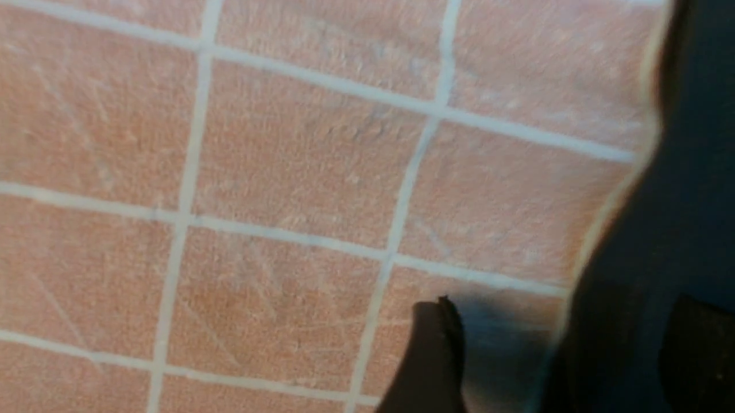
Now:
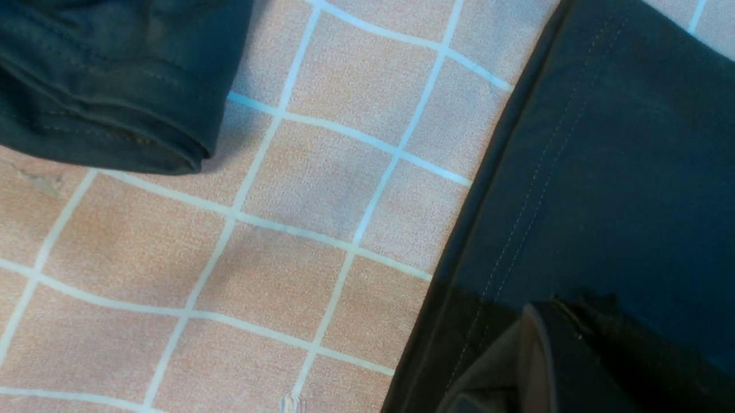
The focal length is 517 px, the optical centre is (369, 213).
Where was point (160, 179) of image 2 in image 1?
out of view
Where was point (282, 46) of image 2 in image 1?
out of view
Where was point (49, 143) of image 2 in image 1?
out of view
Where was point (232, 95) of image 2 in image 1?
out of view
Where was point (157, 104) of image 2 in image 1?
out of view
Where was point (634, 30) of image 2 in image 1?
out of view
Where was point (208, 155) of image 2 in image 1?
out of view
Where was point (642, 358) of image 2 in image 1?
on the gripper
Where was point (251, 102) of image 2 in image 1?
out of view
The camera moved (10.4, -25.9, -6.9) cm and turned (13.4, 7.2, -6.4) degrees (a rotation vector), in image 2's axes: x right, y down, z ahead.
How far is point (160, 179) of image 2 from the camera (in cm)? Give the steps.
In image 1: out of view, so can't triangulate
Depth by eye ~ 17.1 cm
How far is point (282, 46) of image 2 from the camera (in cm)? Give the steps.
In image 1: out of view, so can't triangulate
Depth by eye ~ 17.9 cm
